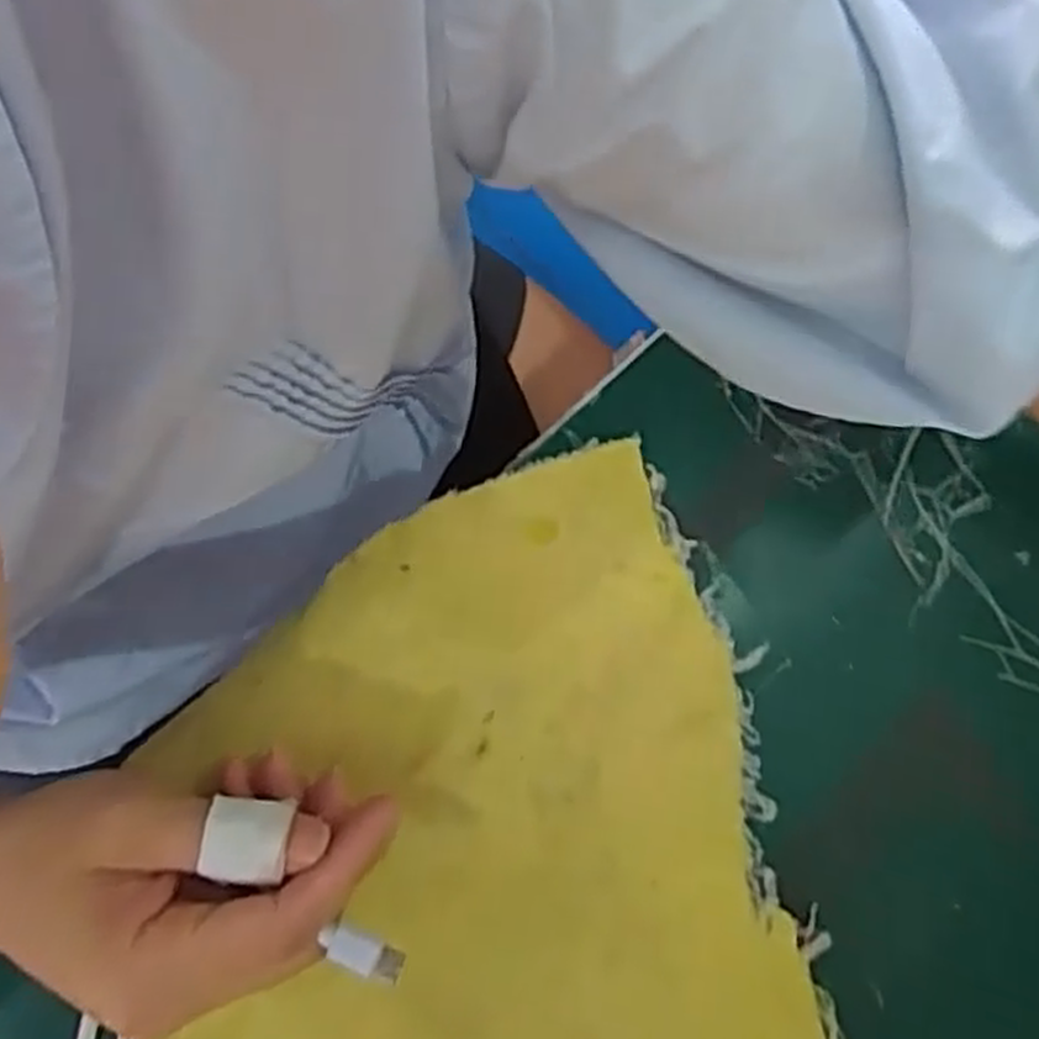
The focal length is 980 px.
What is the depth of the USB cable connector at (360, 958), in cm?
28.0
